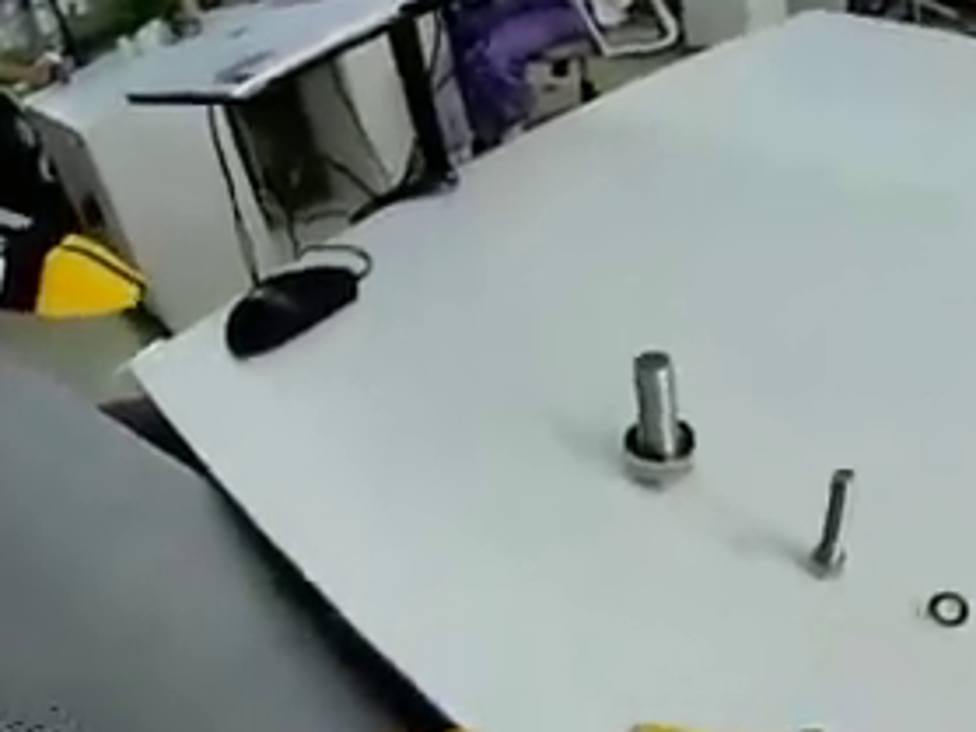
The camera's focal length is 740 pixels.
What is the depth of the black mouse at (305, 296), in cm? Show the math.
Actual size: about 11.8 cm
Edge pixels: (223, 337), (358, 270)
Apparent size = sqrt((358 - 223)^2 + (337 - 270)^2) = 151 px
Depth = focal length * actual size / apparent size = 740 * 11.8 / 151 = 57.8 cm
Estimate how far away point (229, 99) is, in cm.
58.4
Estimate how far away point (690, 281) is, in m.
0.500
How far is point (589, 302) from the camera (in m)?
0.504
